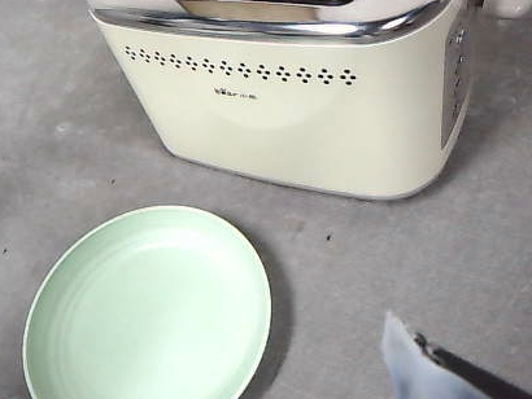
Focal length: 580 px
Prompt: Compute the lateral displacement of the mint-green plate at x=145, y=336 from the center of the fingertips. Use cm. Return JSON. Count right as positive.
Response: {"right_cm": -3.3}

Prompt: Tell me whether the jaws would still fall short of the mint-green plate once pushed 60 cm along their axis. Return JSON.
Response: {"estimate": false}

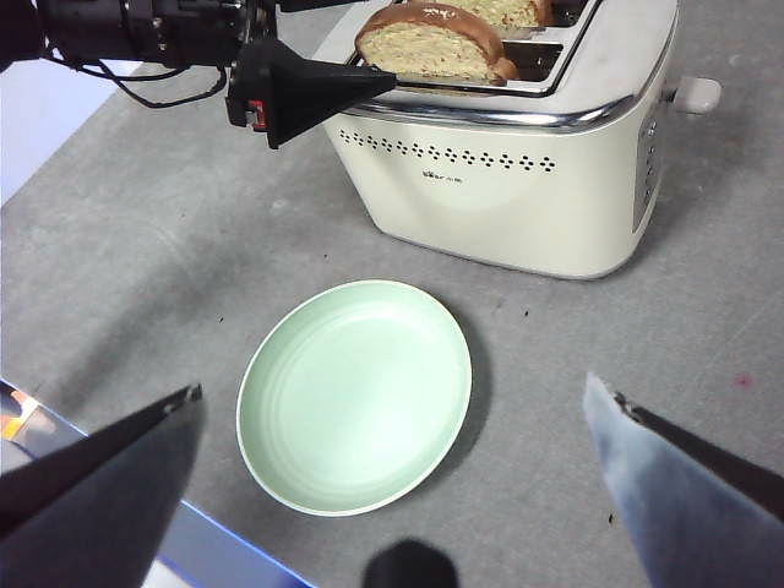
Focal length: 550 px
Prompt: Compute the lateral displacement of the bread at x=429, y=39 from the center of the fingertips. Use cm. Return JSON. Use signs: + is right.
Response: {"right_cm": 1.8}

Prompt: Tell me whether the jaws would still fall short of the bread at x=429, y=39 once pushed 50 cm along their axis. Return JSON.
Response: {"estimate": false}

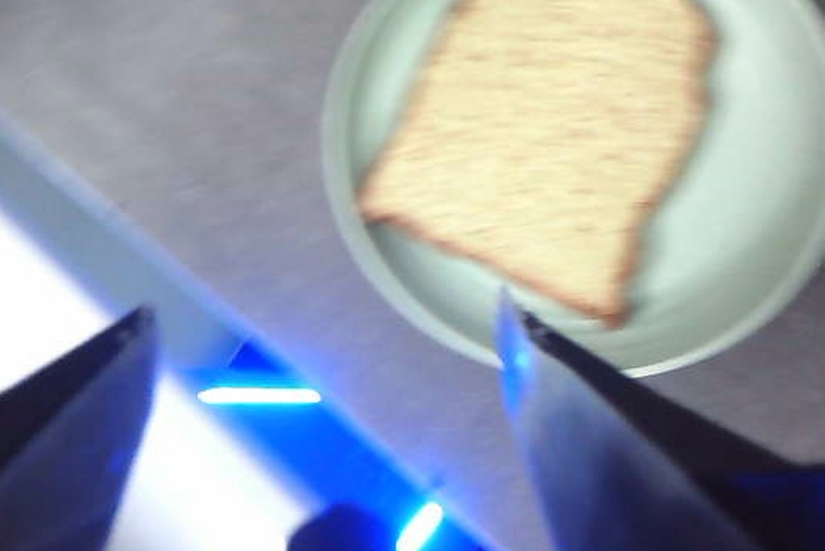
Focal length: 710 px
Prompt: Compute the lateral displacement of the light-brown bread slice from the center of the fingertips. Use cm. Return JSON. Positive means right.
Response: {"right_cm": 9.0}

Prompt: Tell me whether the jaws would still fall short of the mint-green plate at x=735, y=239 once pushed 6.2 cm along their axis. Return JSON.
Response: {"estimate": true}

